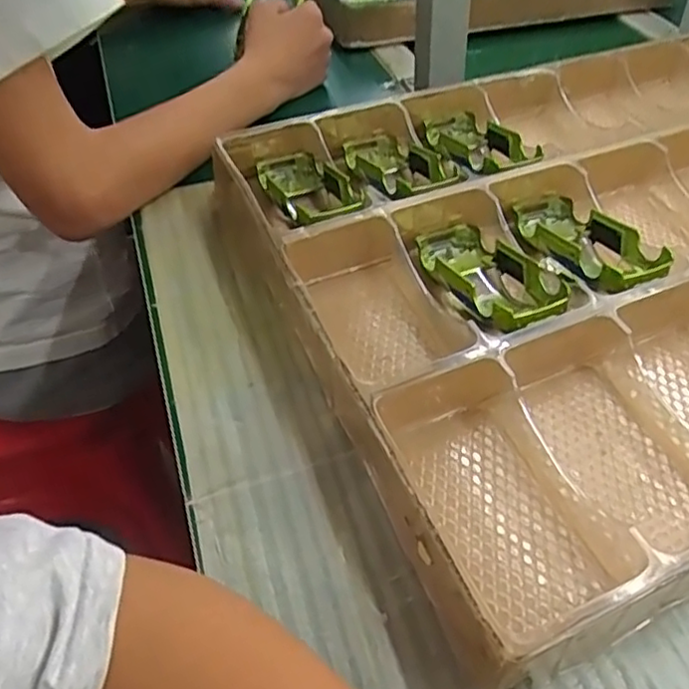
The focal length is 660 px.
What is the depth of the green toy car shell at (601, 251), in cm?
48.2
